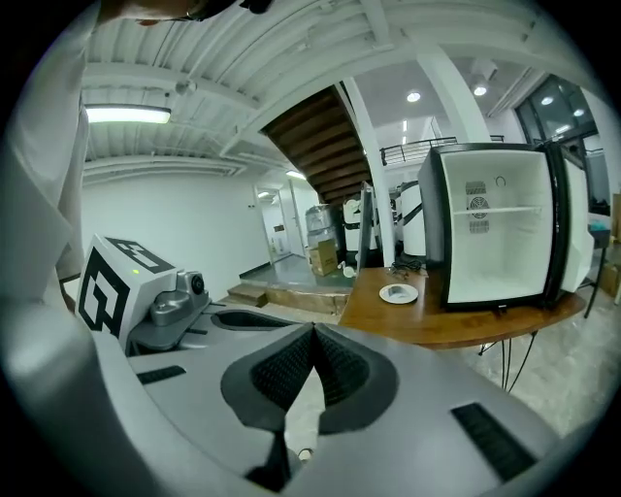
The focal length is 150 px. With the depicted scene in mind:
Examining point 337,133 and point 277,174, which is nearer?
point 337,133

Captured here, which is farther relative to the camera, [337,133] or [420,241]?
[337,133]

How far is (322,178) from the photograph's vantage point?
3.370 m

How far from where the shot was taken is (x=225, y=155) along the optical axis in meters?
2.451

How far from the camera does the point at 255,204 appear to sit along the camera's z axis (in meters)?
3.971

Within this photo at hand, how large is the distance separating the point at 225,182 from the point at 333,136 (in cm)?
279.8

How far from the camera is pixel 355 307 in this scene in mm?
614

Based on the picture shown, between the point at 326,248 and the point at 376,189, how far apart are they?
133.1 centimetres

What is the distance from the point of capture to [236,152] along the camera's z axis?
2.698 metres

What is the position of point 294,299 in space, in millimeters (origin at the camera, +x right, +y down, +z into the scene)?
(-284, 763, 2284)

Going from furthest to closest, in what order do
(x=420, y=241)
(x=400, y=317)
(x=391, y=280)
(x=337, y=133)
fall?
(x=337, y=133) > (x=420, y=241) > (x=391, y=280) > (x=400, y=317)

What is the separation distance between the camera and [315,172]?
3165 millimetres

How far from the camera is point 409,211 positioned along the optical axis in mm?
1612

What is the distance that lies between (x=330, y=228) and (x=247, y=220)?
2.344 m

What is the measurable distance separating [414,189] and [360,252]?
41.08 inches

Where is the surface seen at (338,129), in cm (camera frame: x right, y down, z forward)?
(47.4, -223.6, 218.0)

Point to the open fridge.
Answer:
(495, 229)

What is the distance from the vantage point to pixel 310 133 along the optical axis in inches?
92.70
